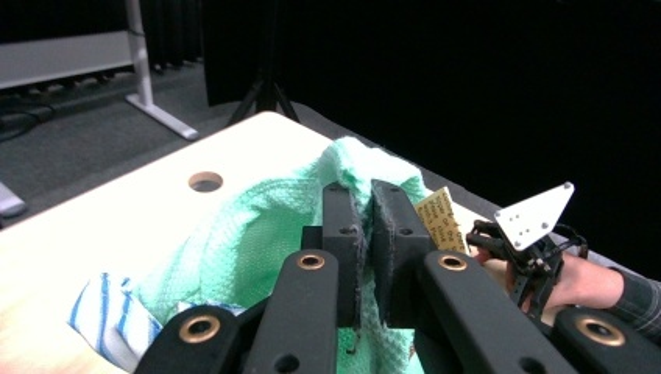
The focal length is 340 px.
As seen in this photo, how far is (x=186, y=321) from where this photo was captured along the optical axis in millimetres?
58

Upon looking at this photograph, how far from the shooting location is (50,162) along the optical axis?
1.37m

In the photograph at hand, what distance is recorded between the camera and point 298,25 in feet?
4.84

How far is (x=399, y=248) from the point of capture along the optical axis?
7.7cm

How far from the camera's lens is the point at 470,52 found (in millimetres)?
1061

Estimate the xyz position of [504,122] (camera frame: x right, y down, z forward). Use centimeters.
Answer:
(55.1, -20.6, 106.9)

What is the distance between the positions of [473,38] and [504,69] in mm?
137

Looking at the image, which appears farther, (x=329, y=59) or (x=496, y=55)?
(x=329, y=59)

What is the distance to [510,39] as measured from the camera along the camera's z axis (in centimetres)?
97.7

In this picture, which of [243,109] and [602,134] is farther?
[243,109]

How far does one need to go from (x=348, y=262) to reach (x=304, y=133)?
0.59 m

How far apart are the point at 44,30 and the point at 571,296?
1.93m

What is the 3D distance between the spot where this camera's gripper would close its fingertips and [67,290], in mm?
361

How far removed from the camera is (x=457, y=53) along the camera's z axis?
3.567 feet

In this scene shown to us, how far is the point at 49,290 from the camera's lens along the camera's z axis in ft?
1.08

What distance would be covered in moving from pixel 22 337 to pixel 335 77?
52.62 inches

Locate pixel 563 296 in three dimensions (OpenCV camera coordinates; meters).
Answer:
(0.271, 0.127, 0.390)

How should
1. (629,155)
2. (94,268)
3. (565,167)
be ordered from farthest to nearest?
(565,167) → (629,155) → (94,268)

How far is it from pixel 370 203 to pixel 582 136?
1.11 m

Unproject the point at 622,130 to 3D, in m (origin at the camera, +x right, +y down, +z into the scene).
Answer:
(0.770, -0.151, 0.884)

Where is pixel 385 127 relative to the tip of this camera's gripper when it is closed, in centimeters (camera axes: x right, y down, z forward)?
(21.4, -25.2, 126.3)

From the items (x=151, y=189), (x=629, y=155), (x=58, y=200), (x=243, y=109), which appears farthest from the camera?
(x=243, y=109)

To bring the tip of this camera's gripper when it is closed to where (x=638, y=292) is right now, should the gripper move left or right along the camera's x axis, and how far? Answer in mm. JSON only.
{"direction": "right", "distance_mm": 344}

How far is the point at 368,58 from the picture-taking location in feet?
4.29

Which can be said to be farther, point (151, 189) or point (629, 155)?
point (629, 155)

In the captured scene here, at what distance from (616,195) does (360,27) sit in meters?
0.99

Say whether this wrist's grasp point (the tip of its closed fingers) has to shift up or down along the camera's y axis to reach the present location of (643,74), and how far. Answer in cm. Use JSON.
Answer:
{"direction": "up", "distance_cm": 28.2}
